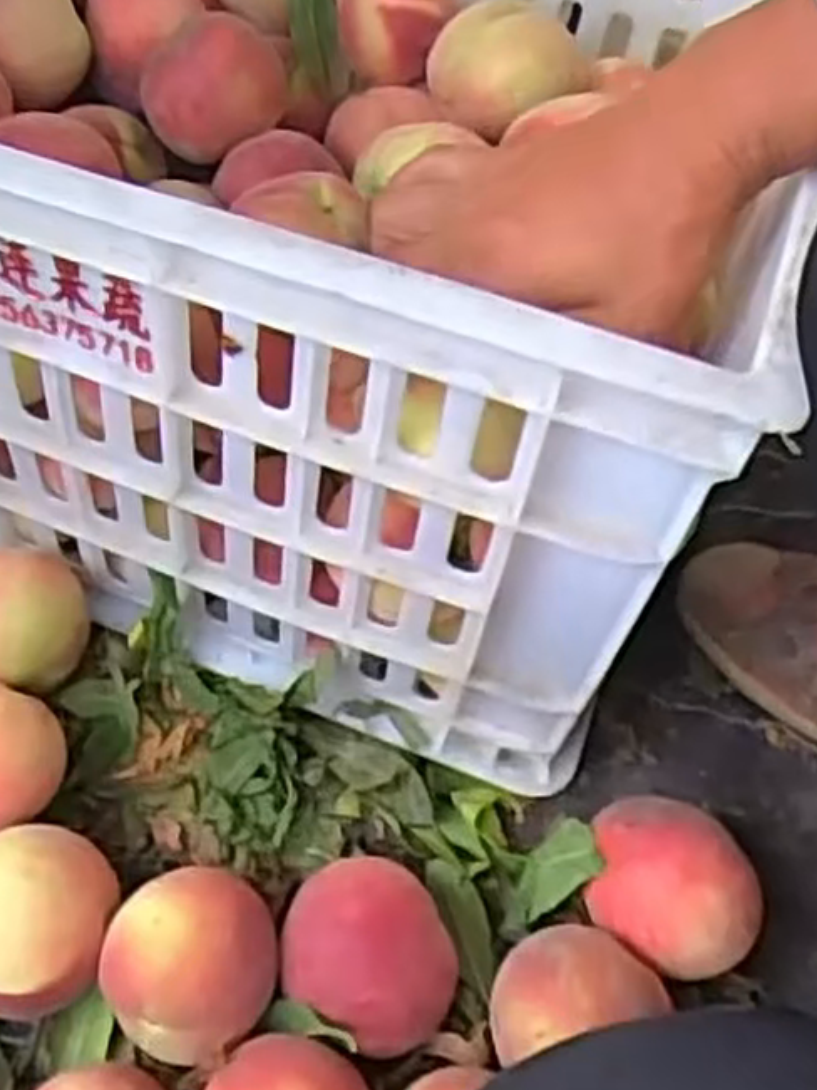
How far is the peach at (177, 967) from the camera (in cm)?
51.9
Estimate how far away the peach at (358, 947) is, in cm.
52.4
